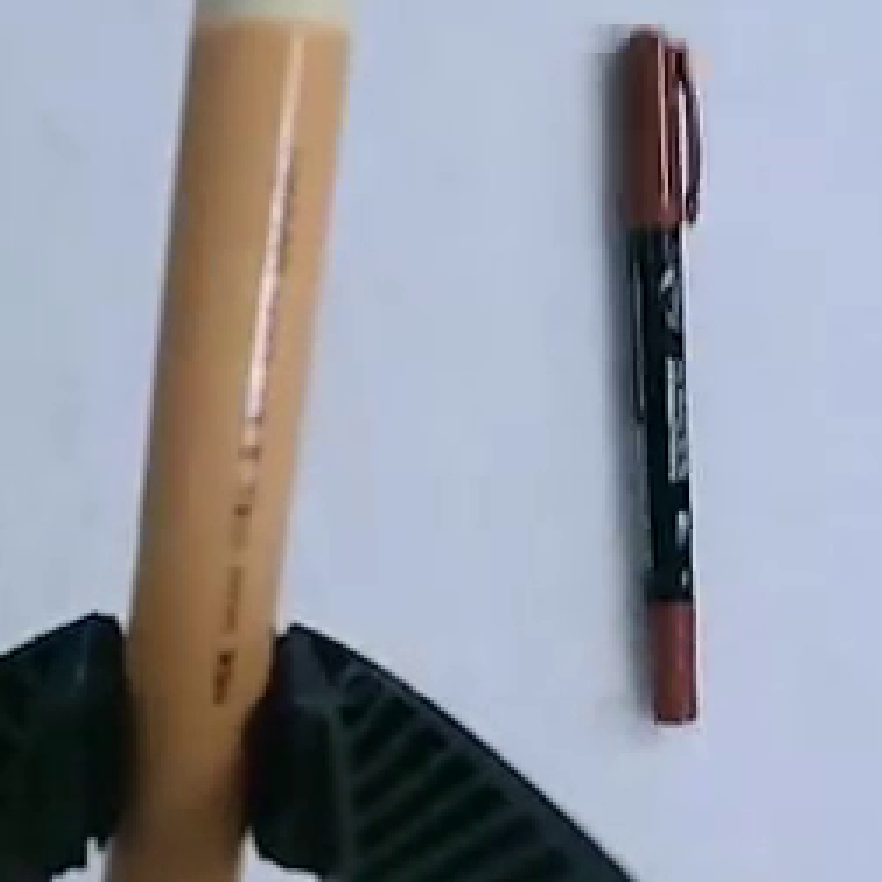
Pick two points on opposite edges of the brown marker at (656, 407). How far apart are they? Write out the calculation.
Physical size ~ 14.8 cm
Edges: (656, 29), (656, 719)
Apparent size = 719 - 29 = 690 px
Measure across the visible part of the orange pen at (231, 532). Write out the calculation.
Physical size ~ 1.2 cm
Edges: (141, 523), (287, 538)
Apparent size = sqrt((287 - 141)**2 + (538 - 523)**2) = 147 px
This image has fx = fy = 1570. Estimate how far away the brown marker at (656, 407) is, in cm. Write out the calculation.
Depth = focal length * physical size / apparent size = 1570 * 14.8 / 690 = 33.7 cm
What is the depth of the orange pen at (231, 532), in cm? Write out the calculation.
Depth = focal length * physical size / apparent size = 1570 * 1.2 / 147 = 12.8 cm
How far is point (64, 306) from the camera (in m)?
0.316
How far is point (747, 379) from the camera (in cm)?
35.0
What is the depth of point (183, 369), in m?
0.127
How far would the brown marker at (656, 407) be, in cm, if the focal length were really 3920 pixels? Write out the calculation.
Depth = focal length * physical size / apparent size = 3920 * 14.8 / 690 = 84.1 cm
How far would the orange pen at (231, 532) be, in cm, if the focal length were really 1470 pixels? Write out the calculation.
Depth = focal length * physical size / apparent size = 1470 * 1.2 / 147 = 12.0 cm
